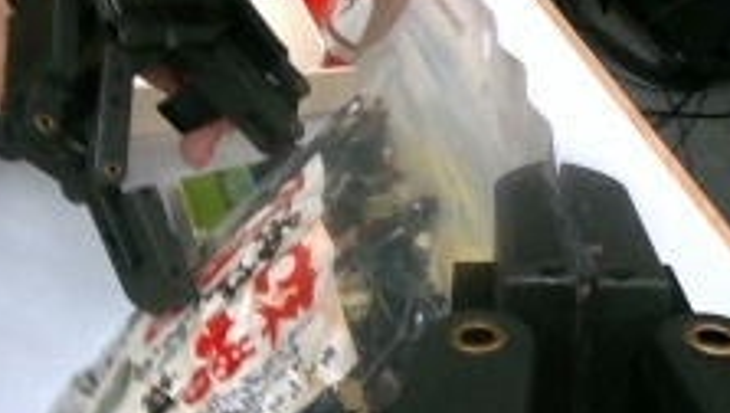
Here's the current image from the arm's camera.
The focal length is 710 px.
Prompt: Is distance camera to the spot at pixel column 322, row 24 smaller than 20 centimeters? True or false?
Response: false

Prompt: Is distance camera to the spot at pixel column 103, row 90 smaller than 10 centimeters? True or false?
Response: false

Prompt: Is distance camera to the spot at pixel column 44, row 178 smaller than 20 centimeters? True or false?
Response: false

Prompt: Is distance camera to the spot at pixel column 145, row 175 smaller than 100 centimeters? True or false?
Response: true

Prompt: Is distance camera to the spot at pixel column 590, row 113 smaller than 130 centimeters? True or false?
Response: true

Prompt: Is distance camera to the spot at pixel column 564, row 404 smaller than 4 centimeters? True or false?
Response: false

